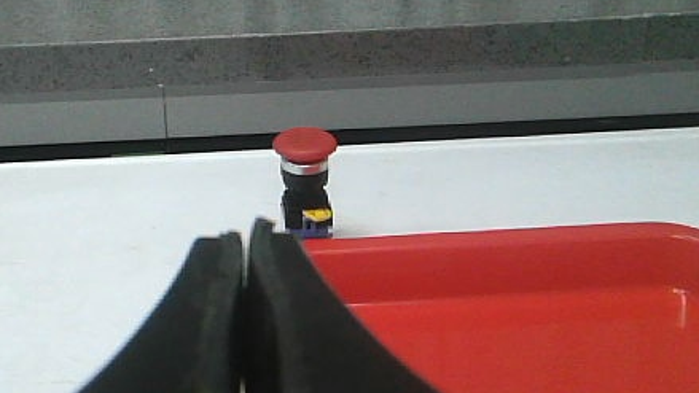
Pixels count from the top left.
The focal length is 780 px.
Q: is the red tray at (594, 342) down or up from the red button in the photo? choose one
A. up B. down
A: B
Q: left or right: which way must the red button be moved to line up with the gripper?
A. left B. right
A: A
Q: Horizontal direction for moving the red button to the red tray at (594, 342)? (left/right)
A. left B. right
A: B
